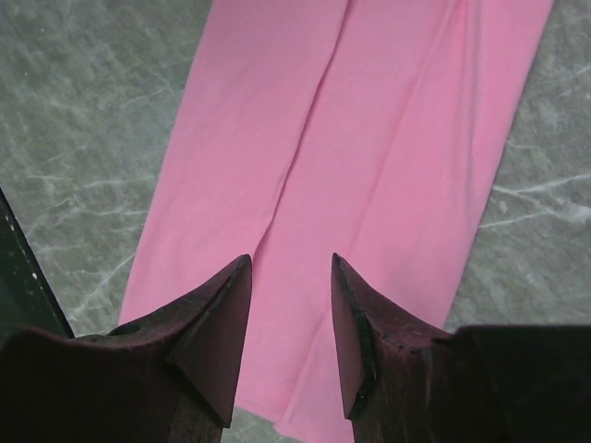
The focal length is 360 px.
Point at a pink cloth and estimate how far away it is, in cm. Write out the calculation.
Pixel: (342, 128)
Edge pixels: (172, 135), (473, 235)
Size in the image = √((473 − 172)² + (235 − 135)²) = 317 px
Physical size ≈ 26.1 cm
Distance from the camera = focal length × physical size ÷ size in the image = 360 × 26.1 ÷ 317 = 29.6 cm
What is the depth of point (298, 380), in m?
0.293
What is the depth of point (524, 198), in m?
0.275
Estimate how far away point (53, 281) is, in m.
0.344
